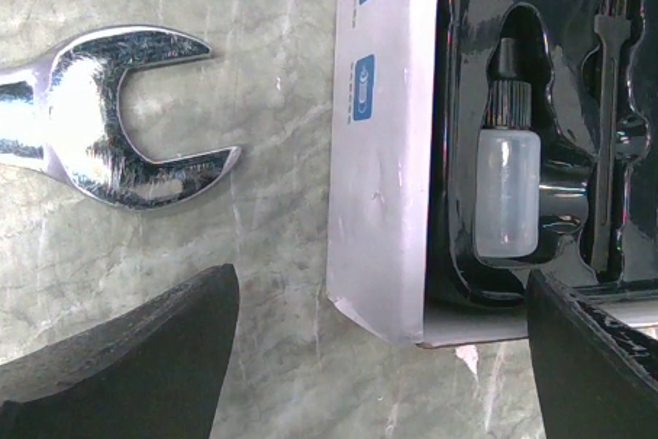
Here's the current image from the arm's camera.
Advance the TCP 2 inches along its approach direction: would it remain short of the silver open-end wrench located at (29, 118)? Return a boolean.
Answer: False
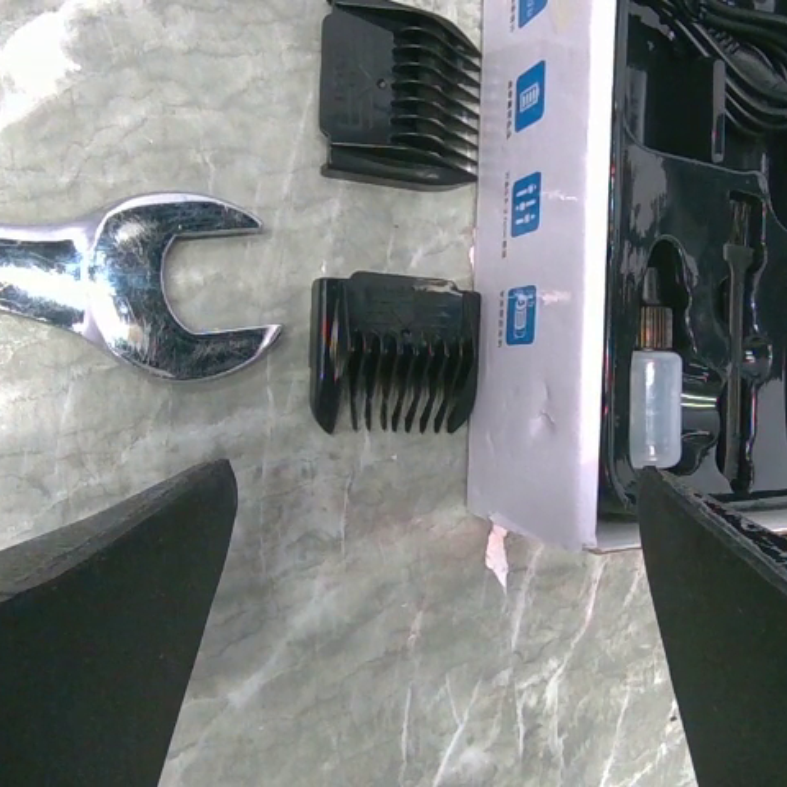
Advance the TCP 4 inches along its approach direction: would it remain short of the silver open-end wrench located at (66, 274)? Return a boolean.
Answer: False
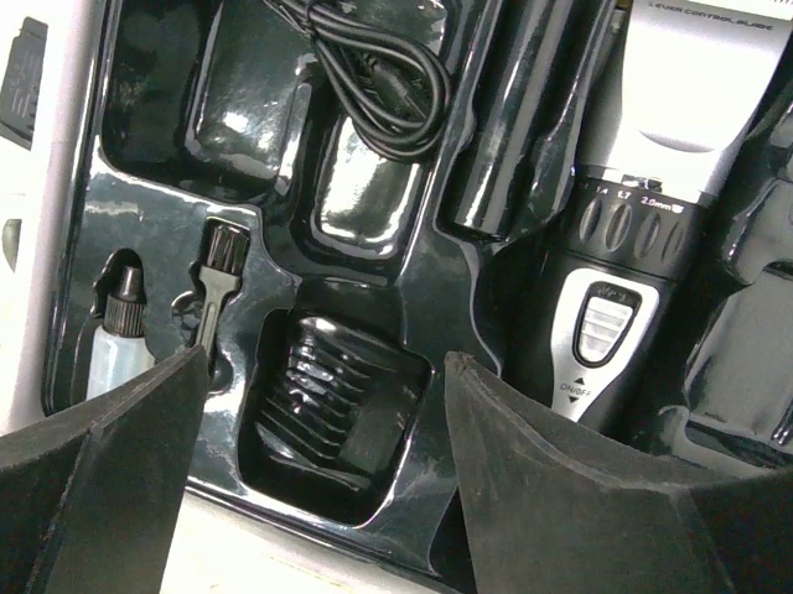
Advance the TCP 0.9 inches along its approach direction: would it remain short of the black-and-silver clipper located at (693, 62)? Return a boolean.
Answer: True
